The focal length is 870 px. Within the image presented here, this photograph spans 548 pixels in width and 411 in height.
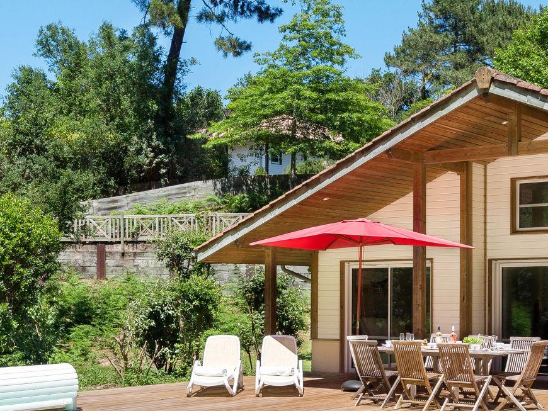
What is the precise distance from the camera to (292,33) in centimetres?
3330

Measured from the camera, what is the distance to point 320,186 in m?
13.4

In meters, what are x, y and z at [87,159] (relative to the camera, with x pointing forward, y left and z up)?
(37.37, 7.65, 1.85)

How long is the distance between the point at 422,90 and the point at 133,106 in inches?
692

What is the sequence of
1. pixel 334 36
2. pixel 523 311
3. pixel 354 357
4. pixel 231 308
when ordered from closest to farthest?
pixel 354 357 → pixel 523 311 → pixel 231 308 → pixel 334 36

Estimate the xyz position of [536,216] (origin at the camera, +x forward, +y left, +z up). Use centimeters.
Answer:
(1360, -419, -16)

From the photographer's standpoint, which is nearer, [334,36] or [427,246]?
[427,246]

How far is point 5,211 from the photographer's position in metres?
16.5

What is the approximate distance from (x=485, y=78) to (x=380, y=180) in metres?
3.48

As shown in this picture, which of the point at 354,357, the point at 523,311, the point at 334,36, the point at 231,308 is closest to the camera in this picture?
the point at 354,357

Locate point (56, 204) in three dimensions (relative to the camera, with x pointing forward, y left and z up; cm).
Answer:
(3042, 730, -3)

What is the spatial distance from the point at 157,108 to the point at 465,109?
26.9 metres

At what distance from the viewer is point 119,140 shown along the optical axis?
37.5 meters

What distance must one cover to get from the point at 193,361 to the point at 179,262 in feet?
22.5

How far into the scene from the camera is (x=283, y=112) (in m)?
33.3

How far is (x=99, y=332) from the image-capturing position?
1931cm

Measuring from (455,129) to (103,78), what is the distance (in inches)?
1160

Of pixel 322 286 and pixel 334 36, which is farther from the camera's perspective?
pixel 334 36

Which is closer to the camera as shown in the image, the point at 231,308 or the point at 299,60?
the point at 231,308

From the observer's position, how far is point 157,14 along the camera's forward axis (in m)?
34.8

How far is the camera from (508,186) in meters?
13.9

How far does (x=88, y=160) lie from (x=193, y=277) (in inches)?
860

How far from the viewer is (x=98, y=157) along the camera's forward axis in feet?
123
